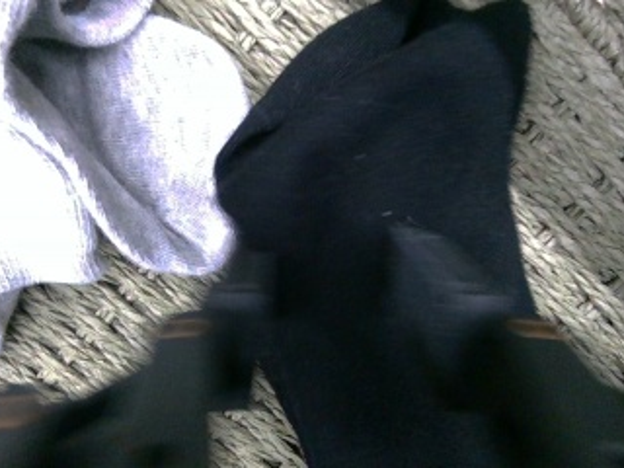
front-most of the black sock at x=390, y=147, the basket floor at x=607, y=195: the black sock
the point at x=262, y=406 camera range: 130 millimetres
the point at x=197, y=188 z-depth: 109 millimetres
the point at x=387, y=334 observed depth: 103 millimetres
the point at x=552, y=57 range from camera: 117 millimetres
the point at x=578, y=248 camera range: 129 millimetres
